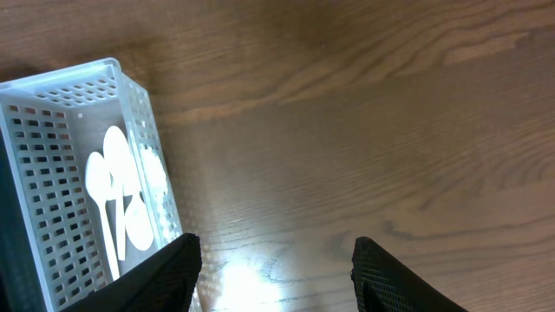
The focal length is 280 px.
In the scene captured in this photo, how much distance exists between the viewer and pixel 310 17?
0.364 m

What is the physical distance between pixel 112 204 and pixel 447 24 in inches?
19.45

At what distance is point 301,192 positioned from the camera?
1.199 ft

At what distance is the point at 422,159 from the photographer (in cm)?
36.8

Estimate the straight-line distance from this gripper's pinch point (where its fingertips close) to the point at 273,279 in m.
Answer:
0.299

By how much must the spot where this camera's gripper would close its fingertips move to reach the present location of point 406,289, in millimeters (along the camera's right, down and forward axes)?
(30, -4, -32)

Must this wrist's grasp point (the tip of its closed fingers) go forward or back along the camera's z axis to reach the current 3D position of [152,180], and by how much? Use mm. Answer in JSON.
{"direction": "forward", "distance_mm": 202}

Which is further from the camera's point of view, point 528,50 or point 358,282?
point 528,50

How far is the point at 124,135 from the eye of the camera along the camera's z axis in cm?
35.6

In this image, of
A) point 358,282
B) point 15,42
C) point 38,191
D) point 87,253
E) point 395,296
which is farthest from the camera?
point 15,42

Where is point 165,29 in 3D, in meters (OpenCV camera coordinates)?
(-0.141, -0.162, 0.360)

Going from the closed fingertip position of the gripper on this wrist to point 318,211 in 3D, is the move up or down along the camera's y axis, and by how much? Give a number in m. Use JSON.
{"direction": "down", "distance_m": 0.038}

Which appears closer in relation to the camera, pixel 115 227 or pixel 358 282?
pixel 358 282

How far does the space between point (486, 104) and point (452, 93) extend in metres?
0.049

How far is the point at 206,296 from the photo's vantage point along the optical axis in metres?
0.363

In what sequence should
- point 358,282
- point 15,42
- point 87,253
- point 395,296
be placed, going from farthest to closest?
point 15,42
point 87,253
point 358,282
point 395,296

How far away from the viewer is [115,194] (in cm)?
35.3

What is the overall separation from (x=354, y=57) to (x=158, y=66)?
0.832ft

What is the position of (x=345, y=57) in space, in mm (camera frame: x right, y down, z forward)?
(92, -126, 365)

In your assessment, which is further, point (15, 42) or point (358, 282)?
point (15, 42)

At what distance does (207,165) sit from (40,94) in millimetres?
192

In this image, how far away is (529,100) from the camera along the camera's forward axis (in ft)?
1.215

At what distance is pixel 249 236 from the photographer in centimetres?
36.4

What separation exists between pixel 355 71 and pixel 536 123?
0.251m

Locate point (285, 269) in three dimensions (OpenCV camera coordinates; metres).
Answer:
(0.014, 0.150, 0.366)

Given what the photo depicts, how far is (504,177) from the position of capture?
1.214 ft

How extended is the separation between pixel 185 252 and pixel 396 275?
61 millimetres
